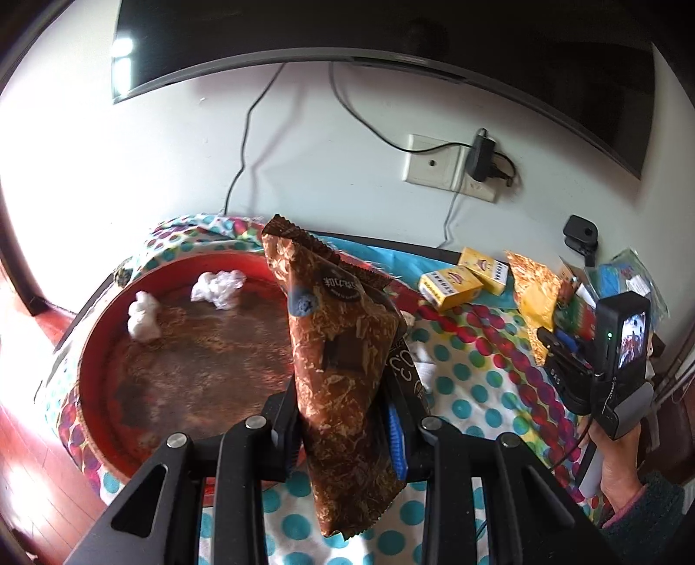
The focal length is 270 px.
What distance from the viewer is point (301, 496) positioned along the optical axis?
0.587ft

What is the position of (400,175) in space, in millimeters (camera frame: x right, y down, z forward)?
(96, -209, 407)

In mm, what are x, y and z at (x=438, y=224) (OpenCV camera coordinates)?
(178, -140, 459)

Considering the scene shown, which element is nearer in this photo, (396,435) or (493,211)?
(396,435)

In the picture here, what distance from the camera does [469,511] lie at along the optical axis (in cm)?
4.0

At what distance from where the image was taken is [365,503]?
8.6 cm

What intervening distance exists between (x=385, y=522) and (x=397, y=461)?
16.9 cm

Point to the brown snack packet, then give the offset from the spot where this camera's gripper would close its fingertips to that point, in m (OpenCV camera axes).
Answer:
[343,374], offset (0.000, -0.010, -0.045)

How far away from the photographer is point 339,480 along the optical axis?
0.082 m

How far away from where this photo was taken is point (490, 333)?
33.3cm

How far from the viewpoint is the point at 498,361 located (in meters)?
0.295

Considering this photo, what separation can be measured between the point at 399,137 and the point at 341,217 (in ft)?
0.587

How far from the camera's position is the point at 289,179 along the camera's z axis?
0.430m

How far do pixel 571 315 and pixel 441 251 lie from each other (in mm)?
289

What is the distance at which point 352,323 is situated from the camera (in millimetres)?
91

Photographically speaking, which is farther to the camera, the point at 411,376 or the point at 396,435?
the point at 411,376

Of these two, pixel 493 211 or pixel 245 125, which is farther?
pixel 493 211

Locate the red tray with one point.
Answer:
[94, 391]

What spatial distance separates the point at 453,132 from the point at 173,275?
486mm
